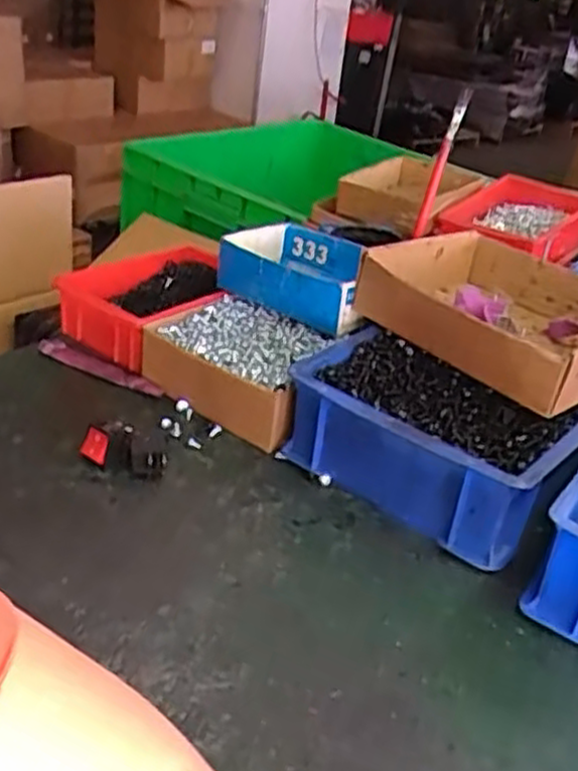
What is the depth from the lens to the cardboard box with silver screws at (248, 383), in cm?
70.9
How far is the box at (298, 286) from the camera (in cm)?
77.2
